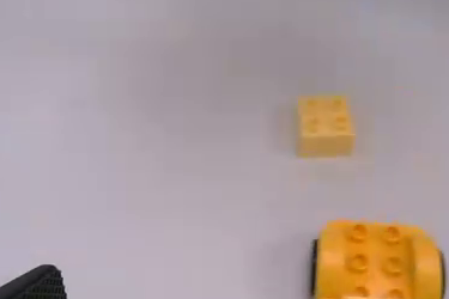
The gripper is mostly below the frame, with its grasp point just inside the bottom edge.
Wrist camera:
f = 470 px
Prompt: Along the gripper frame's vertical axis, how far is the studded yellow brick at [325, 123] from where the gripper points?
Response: 5.6 centimeters down

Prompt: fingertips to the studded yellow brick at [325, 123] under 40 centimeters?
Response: Yes

